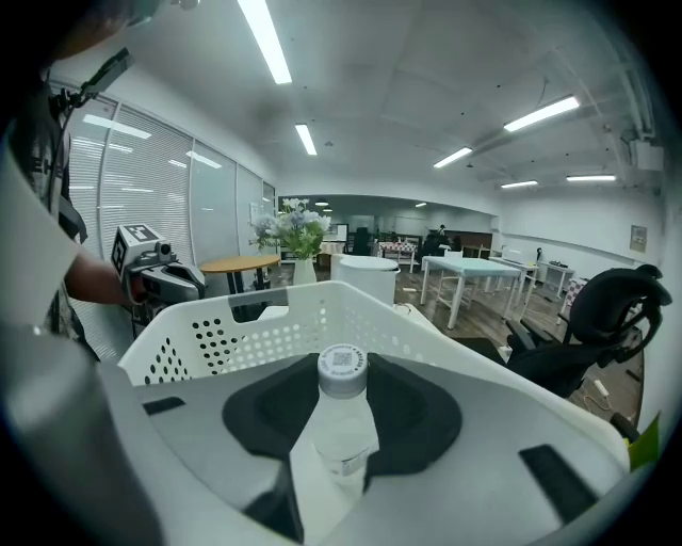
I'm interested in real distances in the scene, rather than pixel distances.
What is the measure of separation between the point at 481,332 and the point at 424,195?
4.29m

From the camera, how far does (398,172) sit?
13.957ft

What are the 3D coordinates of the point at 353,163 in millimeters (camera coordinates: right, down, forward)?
(304, -3324, 4259)

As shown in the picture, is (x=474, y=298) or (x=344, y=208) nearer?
(x=474, y=298)

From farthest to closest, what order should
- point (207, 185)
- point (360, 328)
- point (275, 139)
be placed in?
point (275, 139) → point (207, 185) → point (360, 328)

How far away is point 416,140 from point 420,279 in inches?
142.82

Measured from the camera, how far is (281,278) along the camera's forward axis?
369.8 centimetres

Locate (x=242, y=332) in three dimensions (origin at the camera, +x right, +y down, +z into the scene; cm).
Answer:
(-13.9, 7.9, 19.5)

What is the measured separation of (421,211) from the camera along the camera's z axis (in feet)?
16.45

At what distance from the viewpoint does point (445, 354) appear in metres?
0.12

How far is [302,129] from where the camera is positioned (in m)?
2.19

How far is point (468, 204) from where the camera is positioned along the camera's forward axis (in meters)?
4.32

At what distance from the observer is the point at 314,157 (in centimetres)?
421.5

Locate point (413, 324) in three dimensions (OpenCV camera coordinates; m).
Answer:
(0.069, 0.049, 0.147)

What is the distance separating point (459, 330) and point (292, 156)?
574.5 cm

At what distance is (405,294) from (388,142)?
13.107 ft

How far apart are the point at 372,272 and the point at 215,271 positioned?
1690 millimetres

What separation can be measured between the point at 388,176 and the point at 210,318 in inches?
211.19

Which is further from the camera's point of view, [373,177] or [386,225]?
[386,225]

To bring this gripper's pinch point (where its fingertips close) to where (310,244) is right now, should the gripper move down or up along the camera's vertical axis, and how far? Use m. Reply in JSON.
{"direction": "up", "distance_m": 0.131}

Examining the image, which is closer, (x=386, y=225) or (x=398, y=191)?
(x=398, y=191)

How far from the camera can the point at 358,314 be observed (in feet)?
0.73

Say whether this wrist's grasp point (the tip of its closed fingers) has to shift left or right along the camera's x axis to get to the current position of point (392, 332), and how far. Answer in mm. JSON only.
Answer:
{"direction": "right", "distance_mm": 62}

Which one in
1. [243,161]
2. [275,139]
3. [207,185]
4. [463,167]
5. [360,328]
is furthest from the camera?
[463,167]

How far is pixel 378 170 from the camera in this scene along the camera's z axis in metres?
4.29

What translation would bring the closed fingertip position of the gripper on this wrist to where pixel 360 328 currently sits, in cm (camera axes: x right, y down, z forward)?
(3.2, 2.4, 11.6)

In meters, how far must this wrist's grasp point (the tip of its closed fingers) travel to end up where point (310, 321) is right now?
0.14
